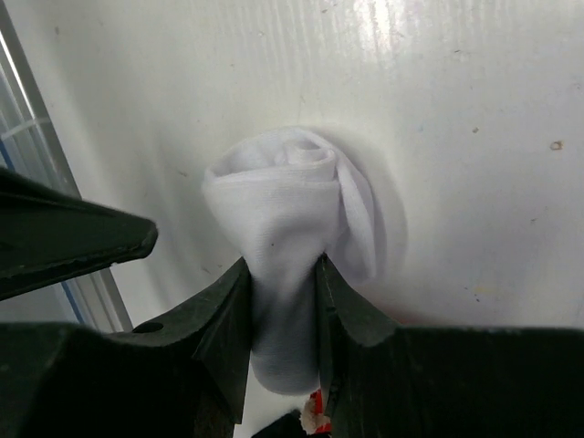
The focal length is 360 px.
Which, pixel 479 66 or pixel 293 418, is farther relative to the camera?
pixel 293 418

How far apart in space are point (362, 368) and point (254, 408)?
22.8 centimetres

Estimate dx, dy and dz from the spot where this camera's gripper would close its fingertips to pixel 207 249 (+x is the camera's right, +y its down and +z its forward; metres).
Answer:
(-0.047, 0.000, 0.057)

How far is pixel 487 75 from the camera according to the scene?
4.25 inches

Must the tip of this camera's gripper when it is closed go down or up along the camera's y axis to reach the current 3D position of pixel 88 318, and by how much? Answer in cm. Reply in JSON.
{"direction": "down", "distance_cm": 7.3}

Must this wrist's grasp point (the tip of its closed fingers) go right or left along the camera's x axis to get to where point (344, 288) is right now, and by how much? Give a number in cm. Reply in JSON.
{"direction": "right", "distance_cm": 1.8}

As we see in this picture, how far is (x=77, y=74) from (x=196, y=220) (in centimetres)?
11.2

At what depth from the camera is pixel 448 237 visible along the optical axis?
0.133 m

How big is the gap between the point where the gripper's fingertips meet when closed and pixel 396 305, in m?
0.052

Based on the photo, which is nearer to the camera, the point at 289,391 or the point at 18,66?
the point at 289,391

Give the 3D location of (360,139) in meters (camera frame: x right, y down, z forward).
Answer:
(0.023, -0.030, 0.136)

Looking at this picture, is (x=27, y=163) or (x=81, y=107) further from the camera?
(x=27, y=163)

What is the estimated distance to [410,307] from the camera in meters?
0.152

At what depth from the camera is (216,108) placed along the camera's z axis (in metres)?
0.165

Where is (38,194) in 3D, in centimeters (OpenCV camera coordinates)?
(-7.8, -0.7, 10.6)

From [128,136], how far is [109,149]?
0.075 feet

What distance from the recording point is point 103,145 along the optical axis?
221 millimetres

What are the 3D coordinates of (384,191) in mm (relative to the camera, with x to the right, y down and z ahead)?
(33, -10, 139)

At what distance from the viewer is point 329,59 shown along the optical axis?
0.429ft

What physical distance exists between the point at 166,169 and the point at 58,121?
10.1 centimetres

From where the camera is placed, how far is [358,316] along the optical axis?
0.276 feet

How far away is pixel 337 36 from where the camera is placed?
126 mm

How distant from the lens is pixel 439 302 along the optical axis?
0.144m

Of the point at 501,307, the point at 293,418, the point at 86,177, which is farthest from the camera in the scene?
the point at 86,177

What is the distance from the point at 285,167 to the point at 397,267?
66 mm

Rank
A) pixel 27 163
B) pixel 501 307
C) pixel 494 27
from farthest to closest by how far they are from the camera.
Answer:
1. pixel 27 163
2. pixel 501 307
3. pixel 494 27

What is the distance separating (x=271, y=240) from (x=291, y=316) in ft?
0.093
